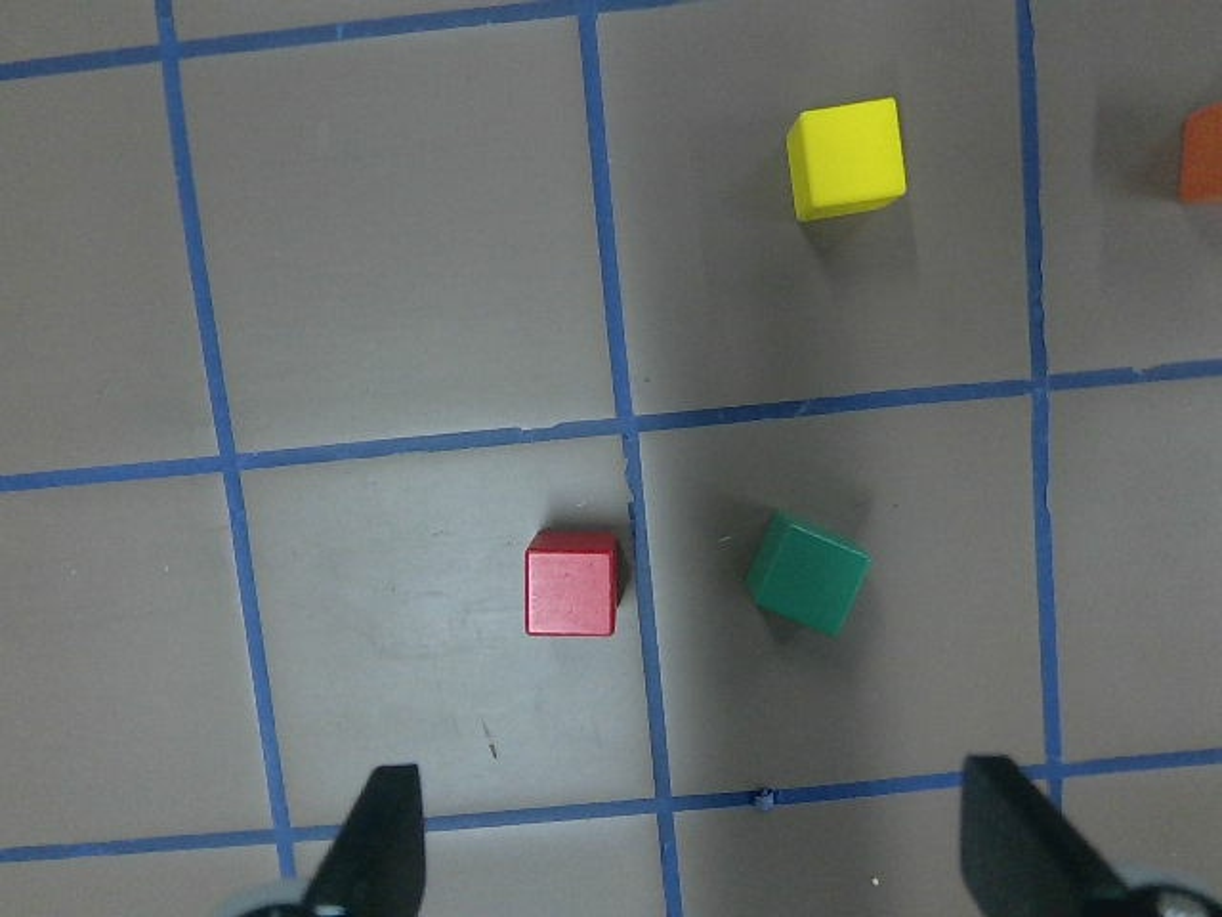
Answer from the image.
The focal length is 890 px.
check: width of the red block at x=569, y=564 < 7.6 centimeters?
Yes
